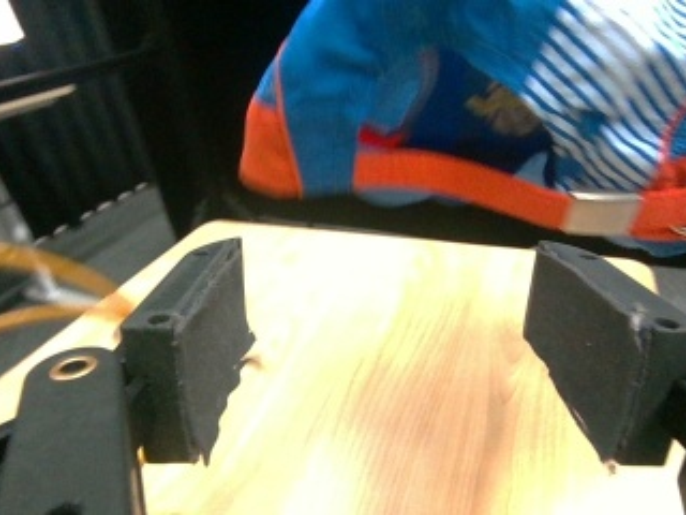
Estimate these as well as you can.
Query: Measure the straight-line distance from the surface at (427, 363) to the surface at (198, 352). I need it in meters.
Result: ~0.36 meters
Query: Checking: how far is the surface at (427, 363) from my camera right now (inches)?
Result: ~16 inches
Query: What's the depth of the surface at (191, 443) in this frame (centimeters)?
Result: ~8 centimeters
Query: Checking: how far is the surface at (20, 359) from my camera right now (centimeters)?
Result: ~147 centimeters
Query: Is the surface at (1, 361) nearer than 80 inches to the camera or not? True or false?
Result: True
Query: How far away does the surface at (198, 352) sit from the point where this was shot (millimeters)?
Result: ~77 millimeters
